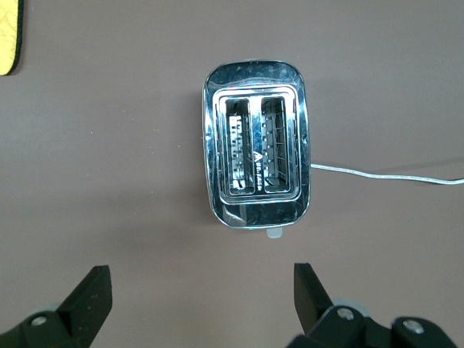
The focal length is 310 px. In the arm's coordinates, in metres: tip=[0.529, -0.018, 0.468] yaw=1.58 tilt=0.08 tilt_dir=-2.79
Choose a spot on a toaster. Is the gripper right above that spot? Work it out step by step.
Toaster: at (254, 152)
Going straight down, the gripper lands at: (219, 188)
Gap right in the image ≈ 0.051 m
Gap up in the image ≈ 0.053 m
Image right, in the arm's axes = (cos(yaw), sin(yaw)) = (cos(1.58), sin(1.58)) = (-0.009, 1.000)
Image up, in the arm's axes = (-sin(yaw), cos(yaw)) = (-1.000, -0.009)
Move = gap right · image right + gap up · image up = 0.051 · (-0.009, 1.000) + 0.053 · (-1.000, -0.009) = (-0.053, 0.051) m
New position = tip + move = (0.529, -0.018) + (-0.053, 0.051) = (0.476, 0.033) m
Length of the move = √((-0.053)² + 0.051²) = 0.074 m
Lined up (within 0.02 m)? 0.074 ≥ 0.02, so no
